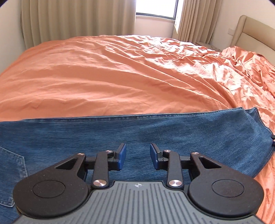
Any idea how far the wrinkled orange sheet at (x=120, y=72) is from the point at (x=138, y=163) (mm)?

276 mm

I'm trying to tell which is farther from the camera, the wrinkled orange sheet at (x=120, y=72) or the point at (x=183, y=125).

The wrinkled orange sheet at (x=120, y=72)

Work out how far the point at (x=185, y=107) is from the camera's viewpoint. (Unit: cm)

33.8 cm

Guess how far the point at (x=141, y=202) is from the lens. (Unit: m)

0.049 m

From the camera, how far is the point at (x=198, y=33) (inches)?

56.9 in

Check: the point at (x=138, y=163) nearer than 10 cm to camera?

No

